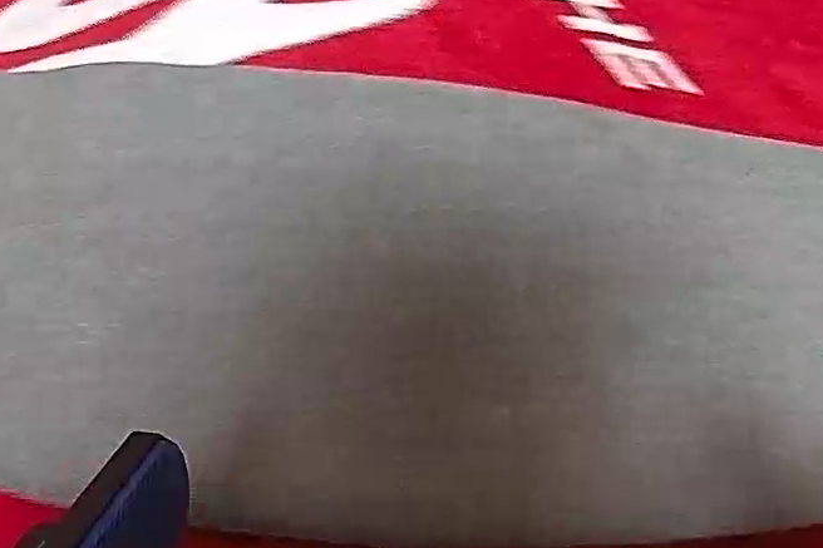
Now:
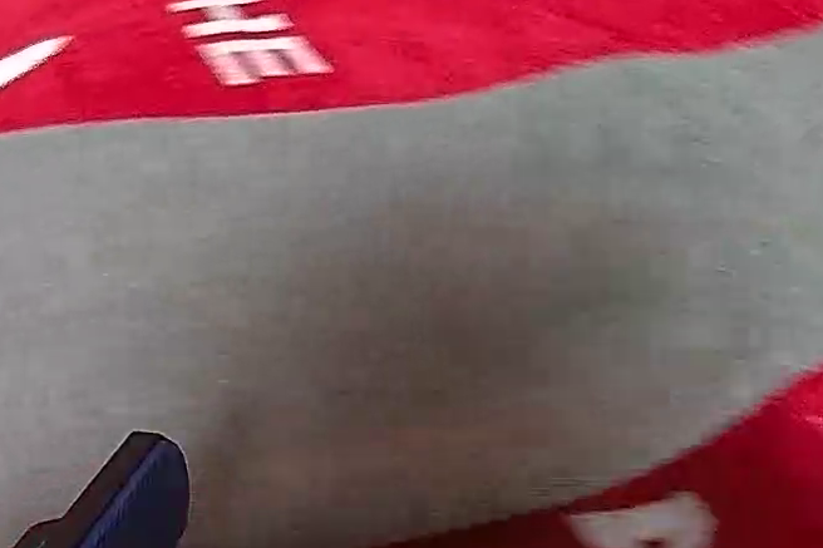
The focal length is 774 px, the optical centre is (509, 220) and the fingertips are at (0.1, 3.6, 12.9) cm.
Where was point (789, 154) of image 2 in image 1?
out of view
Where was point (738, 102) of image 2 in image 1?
out of view
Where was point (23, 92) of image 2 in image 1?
[395, 38]
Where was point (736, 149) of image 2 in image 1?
out of view
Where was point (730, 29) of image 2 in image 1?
out of view
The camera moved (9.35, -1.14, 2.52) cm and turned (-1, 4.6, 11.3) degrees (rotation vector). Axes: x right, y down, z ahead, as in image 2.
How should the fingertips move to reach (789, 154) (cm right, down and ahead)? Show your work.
In image 1: out of view, so can't triangulate
Estimated depth ≈ 16.3 cm
Right of the camera ≈ 6.2 cm
Down from the camera ≈ -1.5 cm
From the fingertips = (right, down, depth) − fingertips = (6.2, -1.5, 16.3) − (0.1, 3.6, 12.9) = (6.1, -5.1, 3.4) cm
Between the fingers? no
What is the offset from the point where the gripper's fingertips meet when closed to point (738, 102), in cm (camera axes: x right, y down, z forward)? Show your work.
In image 1: out of view, so can't triangulate
Estimated depth ≈ 17.3 cm
Right of the camera ≈ 5.3 cm
Down from the camera ≈ -2.8 cm
From the fingertips = (right, down, depth) − fingertips = (5.3, -2.8, 17.3) − (0.1, 3.6, 12.9) = (5.2, -6.4, 4.4) cm
Between the fingers? no
